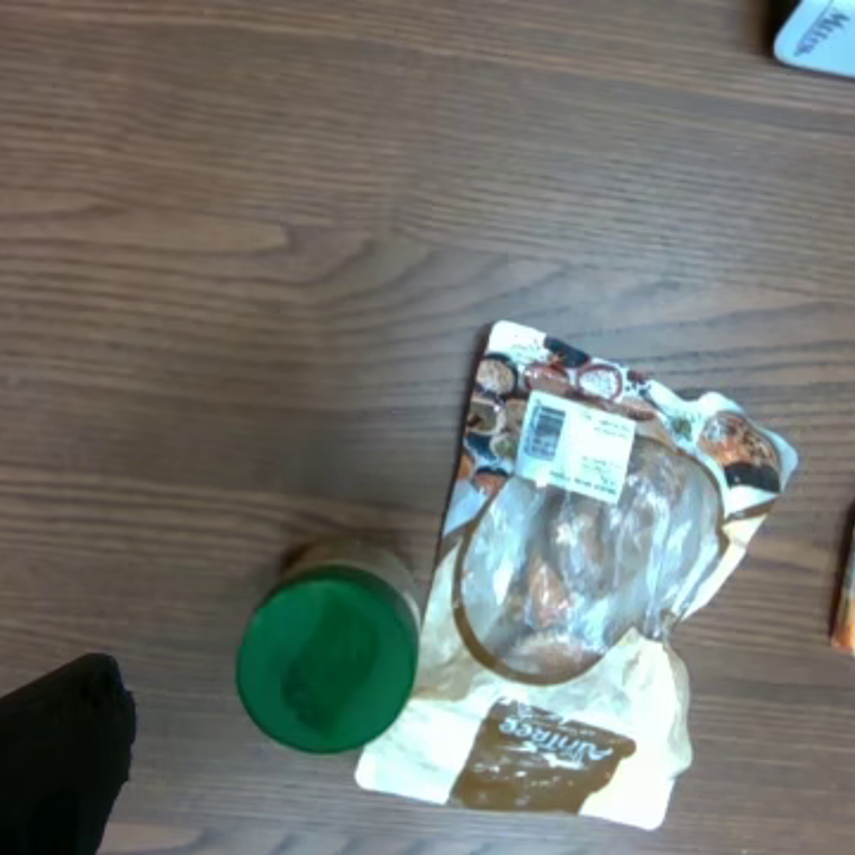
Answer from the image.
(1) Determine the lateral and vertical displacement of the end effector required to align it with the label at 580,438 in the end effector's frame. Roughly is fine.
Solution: 3 centimetres right, 8 centimetres down
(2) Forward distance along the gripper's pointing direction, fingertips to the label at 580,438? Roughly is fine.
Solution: 23 centimetres
